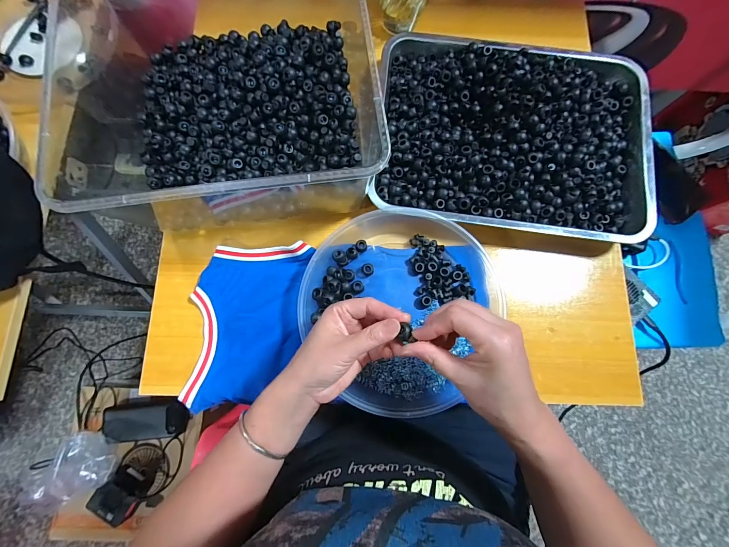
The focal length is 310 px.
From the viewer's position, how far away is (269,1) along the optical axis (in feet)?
1.78

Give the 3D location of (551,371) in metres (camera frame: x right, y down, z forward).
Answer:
(0.233, 0.122, 0.387)

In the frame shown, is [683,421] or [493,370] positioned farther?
[683,421]

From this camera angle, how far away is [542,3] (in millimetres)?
548

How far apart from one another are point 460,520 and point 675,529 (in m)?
1.33

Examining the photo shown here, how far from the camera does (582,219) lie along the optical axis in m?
0.41

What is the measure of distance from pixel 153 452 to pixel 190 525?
1.881 ft

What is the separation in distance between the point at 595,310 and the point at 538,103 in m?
0.28

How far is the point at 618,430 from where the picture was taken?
3.065 feet

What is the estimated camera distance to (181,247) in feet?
1.34

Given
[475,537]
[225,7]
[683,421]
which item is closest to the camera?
[475,537]

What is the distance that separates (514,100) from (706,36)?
2.619 feet

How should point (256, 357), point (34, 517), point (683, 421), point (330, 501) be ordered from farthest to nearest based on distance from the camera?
point (683, 421), point (34, 517), point (256, 357), point (330, 501)

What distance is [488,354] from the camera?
0.23 meters

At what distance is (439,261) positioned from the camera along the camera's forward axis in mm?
396

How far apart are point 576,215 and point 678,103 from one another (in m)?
1.30

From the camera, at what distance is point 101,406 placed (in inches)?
27.31

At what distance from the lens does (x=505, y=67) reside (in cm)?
42.0

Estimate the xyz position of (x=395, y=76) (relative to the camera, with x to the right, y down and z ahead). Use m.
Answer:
(0.046, -0.287, 0.453)

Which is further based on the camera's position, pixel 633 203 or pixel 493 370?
pixel 633 203

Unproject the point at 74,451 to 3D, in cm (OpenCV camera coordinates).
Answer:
(-58.3, 35.7, 62.3)

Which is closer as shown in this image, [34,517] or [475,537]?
[475,537]

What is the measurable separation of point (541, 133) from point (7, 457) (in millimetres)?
1467
